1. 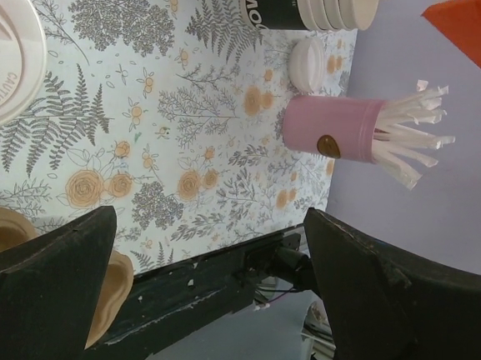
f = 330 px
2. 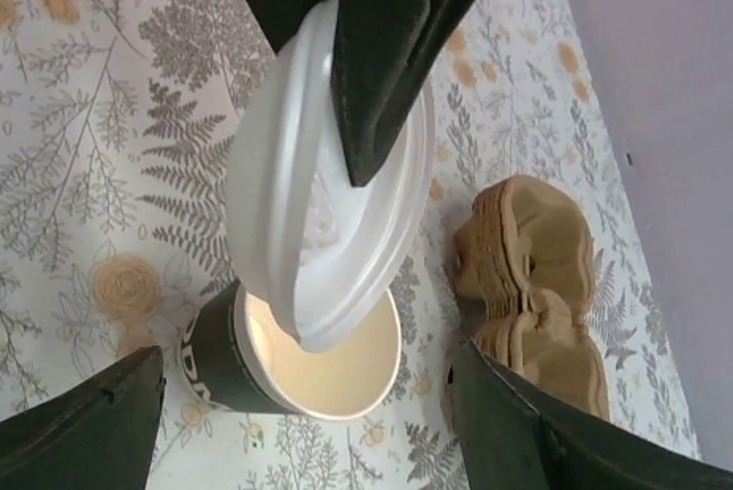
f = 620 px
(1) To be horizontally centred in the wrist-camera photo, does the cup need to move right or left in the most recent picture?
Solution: right
